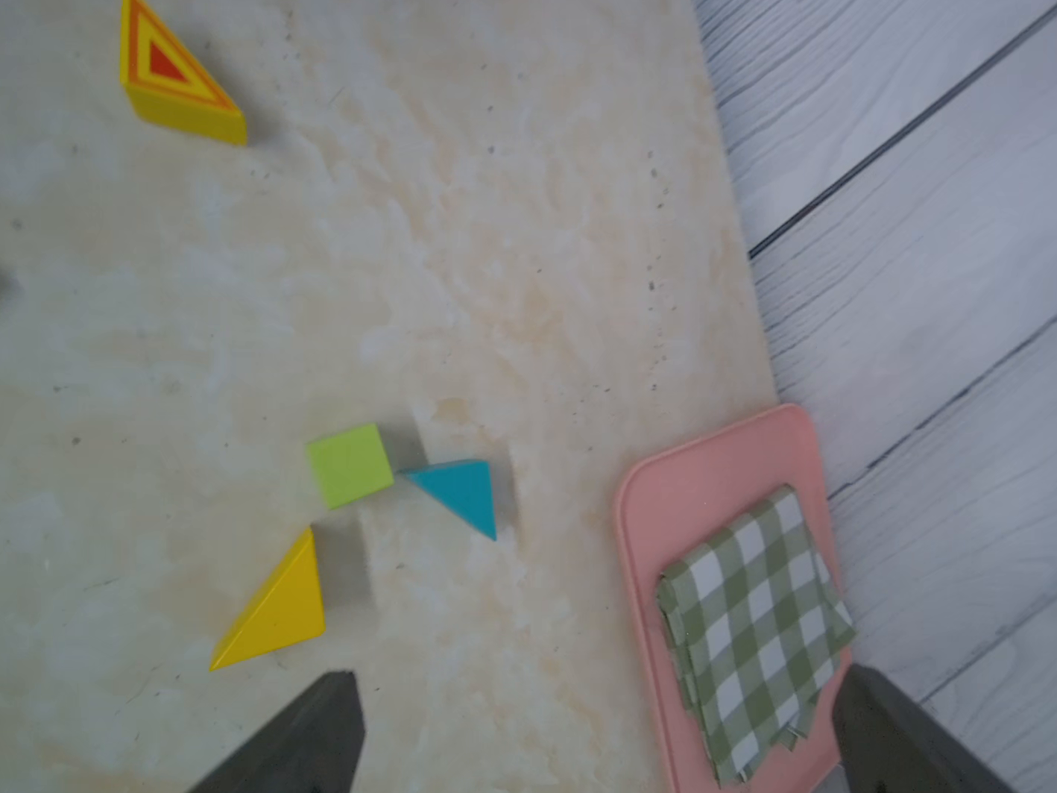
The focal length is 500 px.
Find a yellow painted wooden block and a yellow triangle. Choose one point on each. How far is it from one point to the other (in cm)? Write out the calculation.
Yellow painted wooden block: pixel (178, 98), depth ~ 20.4 cm
Yellow triangle: pixel (282, 617), depth ~ 21.1 cm
Offset across the image ~ 20.3 cm
Depth offset = 21.1 - 20.4 = 0.7 cm
Distance = sqrt(offset across the image**2 + depth offset**2) = sqrt(20.3**2 + 0.7**2) = 20.3 cm
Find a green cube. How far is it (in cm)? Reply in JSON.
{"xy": [347, 458], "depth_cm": 22.8}
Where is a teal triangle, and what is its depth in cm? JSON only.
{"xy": [457, 483], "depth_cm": 25.5}
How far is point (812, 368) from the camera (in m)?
0.43
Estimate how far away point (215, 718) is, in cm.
22.1
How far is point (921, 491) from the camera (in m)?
0.39
